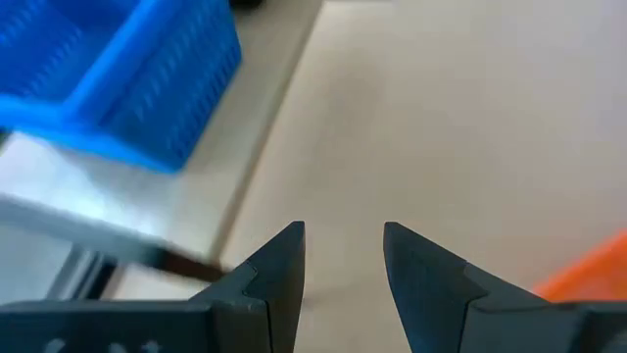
Ranking point (349, 79) and point (355, 213) by depth, the farther comes out as point (349, 79).
Ranking point (610, 284) and point (143, 106) by depth, the farther comes out as point (610, 284).
Ranking point (110, 71) and point (600, 179) by depth, the farther comes out as point (600, 179).
Along the camera's viewing axis, point (254, 195) is 36.6 centimetres out.
